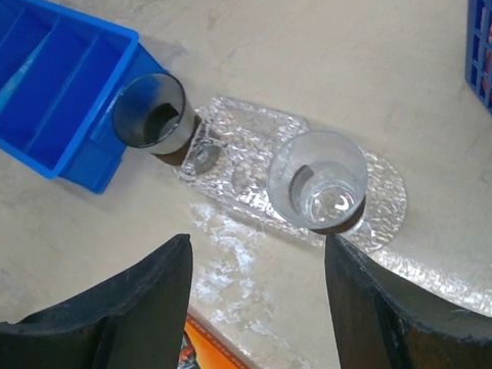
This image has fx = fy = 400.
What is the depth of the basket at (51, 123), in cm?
51.0
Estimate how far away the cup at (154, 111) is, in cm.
41.4
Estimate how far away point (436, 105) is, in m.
0.424
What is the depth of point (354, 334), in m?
0.102
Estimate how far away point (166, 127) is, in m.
0.468
